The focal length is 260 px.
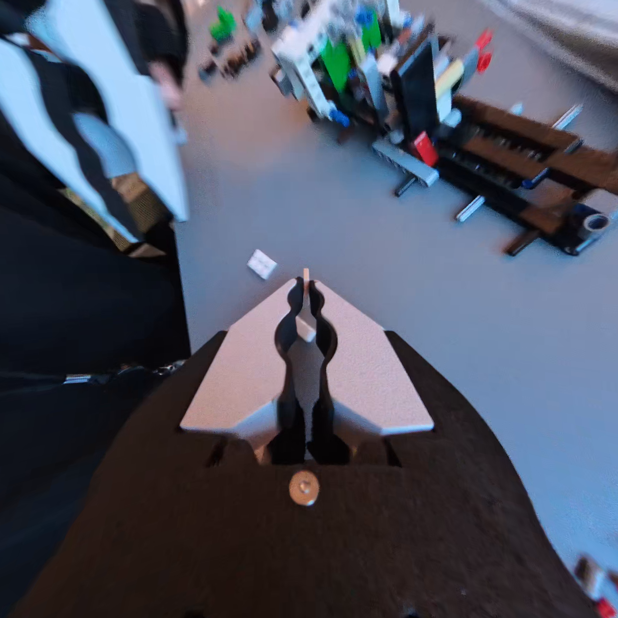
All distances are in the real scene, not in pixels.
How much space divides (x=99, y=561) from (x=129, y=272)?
0.31 metres

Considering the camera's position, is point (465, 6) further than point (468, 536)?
Yes

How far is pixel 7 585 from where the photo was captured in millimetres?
169

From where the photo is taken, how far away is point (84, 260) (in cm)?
25.6

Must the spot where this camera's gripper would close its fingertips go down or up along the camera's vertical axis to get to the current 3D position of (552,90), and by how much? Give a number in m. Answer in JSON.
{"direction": "up", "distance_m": 0.103}

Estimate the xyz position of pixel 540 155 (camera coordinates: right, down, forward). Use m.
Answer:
(0.111, -0.074, 0.125)

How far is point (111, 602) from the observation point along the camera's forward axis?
0.04 meters

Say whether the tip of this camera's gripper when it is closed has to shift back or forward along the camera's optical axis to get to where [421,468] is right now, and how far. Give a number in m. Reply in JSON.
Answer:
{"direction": "back", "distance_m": 0.096}

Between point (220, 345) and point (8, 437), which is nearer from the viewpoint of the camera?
point (220, 345)

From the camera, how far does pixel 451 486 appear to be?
53 millimetres

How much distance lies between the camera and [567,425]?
112mm

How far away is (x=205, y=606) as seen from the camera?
37 mm

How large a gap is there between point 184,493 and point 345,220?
0.579 ft

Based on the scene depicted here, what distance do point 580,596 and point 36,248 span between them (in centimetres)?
35.0

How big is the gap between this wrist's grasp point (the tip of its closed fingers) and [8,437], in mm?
237

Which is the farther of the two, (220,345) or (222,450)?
(220,345)

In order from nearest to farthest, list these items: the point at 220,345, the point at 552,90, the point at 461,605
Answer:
the point at 461,605 < the point at 220,345 < the point at 552,90

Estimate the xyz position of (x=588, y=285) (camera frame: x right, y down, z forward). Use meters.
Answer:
(0.126, -0.010, 0.117)

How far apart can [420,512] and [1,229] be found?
33.0 cm

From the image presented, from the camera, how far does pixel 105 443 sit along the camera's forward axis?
8.57 inches

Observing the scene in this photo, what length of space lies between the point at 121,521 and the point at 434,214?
0.18m

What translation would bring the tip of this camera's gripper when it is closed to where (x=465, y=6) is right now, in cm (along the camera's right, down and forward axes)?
(10.6, -18.8, 2.2)

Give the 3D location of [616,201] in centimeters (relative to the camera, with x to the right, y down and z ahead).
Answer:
(12.0, -4.2, 10.1)

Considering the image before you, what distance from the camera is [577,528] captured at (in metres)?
0.10

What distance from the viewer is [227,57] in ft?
1.02

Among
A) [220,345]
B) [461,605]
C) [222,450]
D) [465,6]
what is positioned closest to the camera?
[461,605]

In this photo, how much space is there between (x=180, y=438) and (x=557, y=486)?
0.15m
